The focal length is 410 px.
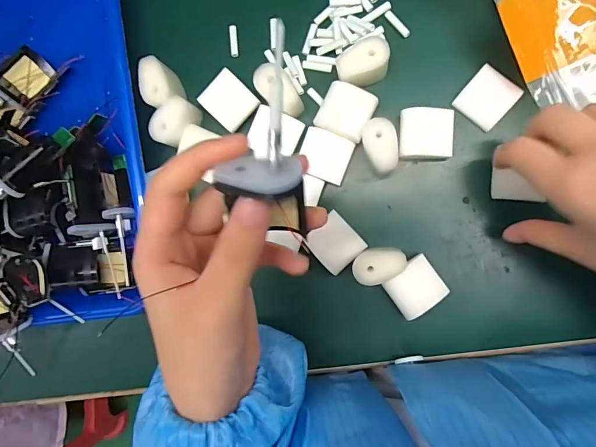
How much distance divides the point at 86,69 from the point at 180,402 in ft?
0.91

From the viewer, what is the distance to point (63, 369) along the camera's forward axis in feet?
1.28

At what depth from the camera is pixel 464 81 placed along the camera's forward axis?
29.1cm

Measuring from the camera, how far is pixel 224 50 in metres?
0.32

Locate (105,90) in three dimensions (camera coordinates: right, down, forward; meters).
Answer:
(-0.152, -0.105, 0.325)

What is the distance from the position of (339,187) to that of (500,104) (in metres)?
0.12

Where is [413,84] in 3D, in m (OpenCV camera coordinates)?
(0.085, -0.102, 0.301)

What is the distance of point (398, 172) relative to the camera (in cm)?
30.4

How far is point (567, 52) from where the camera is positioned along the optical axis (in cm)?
25.4

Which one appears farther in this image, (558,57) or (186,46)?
(186,46)

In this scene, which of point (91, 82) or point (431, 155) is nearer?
point (431, 155)

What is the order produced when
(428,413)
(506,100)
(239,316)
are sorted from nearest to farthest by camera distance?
1. (239,316)
2. (428,413)
3. (506,100)

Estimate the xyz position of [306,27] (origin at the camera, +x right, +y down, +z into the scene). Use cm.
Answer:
(0.6, -14.8, 31.0)

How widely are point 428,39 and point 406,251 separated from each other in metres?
0.15

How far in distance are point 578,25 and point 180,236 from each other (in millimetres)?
265

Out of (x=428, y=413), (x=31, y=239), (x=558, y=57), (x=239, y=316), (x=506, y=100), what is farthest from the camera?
(x=31, y=239)

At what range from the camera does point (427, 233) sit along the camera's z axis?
305 mm

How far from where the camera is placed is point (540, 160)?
0.703ft

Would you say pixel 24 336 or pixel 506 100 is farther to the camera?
pixel 24 336

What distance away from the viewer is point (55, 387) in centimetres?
38.3

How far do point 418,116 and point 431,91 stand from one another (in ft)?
0.09

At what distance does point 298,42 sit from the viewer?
31.2 cm

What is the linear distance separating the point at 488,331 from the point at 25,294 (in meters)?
0.34
